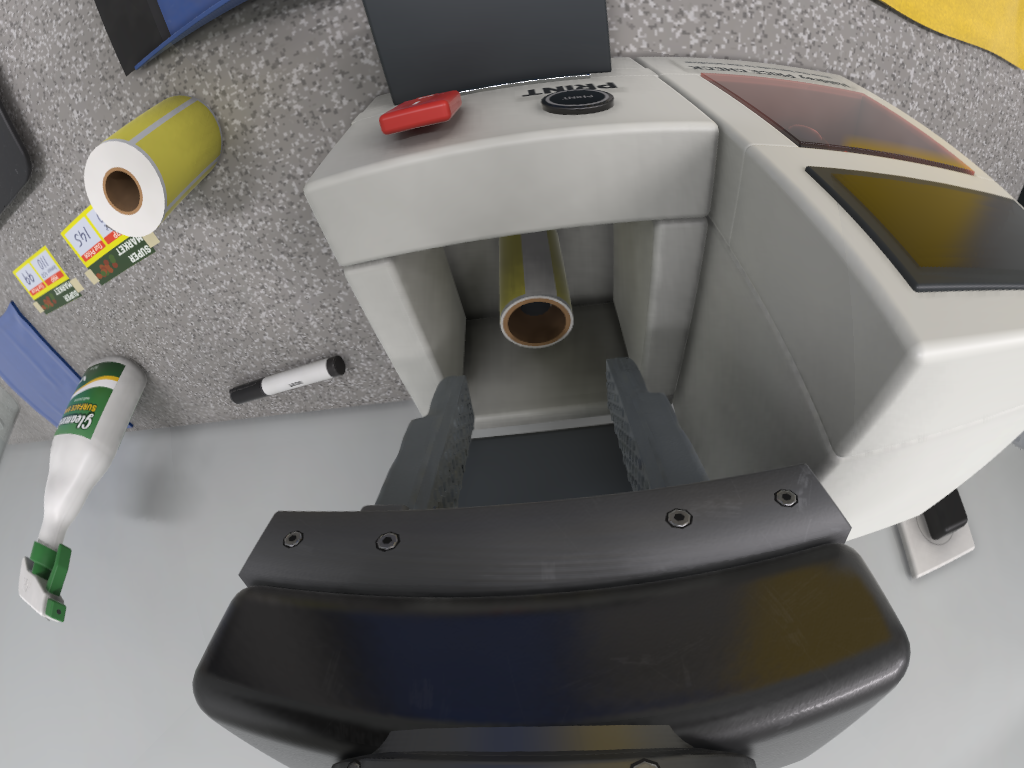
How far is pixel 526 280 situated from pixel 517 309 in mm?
27

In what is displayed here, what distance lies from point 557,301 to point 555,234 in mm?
55

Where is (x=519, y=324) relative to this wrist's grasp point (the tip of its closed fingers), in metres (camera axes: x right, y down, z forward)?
(-0.006, -0.029, 0.034)

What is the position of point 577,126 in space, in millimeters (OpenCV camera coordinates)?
(19, -73, 108)

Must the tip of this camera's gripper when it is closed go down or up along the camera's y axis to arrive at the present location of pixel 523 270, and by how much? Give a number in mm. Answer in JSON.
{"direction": "up", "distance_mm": 51}

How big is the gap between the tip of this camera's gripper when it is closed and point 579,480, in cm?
6.4

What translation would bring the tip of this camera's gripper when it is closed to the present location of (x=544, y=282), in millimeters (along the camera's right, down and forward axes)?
(3, -44, 12)

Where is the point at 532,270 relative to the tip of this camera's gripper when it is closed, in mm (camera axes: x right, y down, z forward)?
(-1, -50, 17)

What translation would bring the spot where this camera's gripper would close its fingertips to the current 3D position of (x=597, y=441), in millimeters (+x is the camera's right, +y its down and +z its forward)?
(32, 26, 48)

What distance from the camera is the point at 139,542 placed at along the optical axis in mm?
340

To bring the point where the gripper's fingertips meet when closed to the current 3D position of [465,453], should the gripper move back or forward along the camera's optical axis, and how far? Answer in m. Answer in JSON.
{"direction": "back", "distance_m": 0.021}

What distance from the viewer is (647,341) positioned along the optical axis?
0.587 feet

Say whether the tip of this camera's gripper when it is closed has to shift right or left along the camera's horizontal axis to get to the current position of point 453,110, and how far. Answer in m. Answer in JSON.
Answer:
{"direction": "left", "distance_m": 0.028}

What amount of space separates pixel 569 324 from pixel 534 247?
3.9 cm

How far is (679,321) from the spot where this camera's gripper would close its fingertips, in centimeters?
6.5

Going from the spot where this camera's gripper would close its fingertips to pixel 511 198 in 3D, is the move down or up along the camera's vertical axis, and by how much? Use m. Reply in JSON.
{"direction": "up", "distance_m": 0.059}

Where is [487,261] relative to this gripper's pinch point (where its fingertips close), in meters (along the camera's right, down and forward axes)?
(-0.023, -0.070, 0.070)

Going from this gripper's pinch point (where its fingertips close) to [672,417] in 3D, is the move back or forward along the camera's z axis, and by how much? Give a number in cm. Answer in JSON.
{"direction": "back", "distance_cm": 4.8}

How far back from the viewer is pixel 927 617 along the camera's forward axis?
0.630ft

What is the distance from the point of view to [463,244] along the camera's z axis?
0.223 m
